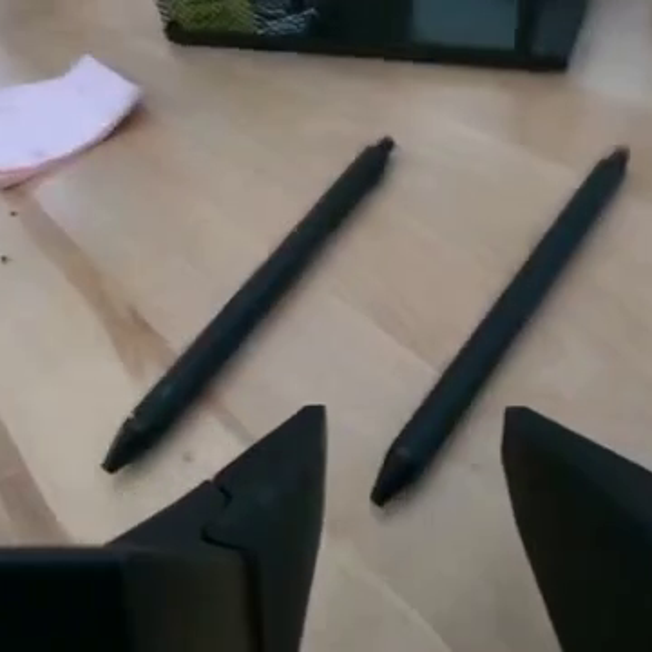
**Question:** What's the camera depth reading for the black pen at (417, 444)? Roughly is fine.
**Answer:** about 141 millimetres

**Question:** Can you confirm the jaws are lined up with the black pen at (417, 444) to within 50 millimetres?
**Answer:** yep

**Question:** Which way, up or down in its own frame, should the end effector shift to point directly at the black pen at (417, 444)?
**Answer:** down

